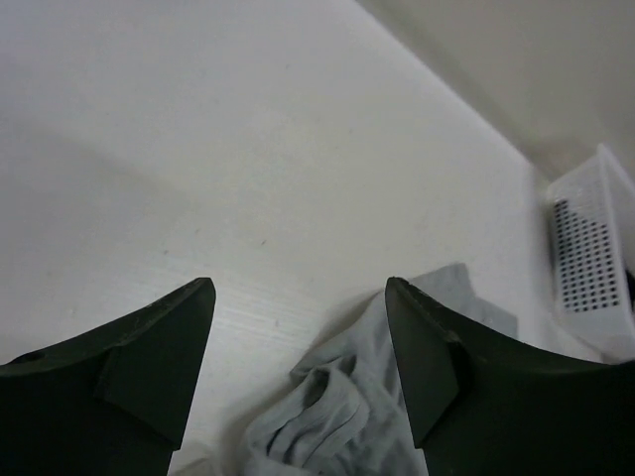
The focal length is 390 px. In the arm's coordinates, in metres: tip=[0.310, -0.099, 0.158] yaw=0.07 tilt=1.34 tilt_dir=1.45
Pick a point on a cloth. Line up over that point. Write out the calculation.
Cloth: at (340, 423)
Spot straight below the gripper: (168, 333)
Error right in the image ≈ 0.124 m
Error up in the image ≈ -0.056 m
Image right, in the arm's axes = (cos(yaw), sin(yaw)) = (cos(0.07), sin(0.07)) = (0.998, 0.070)
Image up, in the arm's axes = (-sin(yaw), cos(yaw)) = (-0.070, 0.998)
Move = error right * image right + error up * image up = 0.124 * (0.998, 0.070) + (-0.056) * (-0.070, 0.998) = (0.128, -0.047) m
Target = tip + move = (0.310, -0.099) + (0.128, -0.047) = (0.438, -0.146) m
Distance to move = sqrt(0.128^2 + (-0.047)^2) = 0.136 m
Lined up already (within 0.02 m)? 0.136 >= 0.02, so no
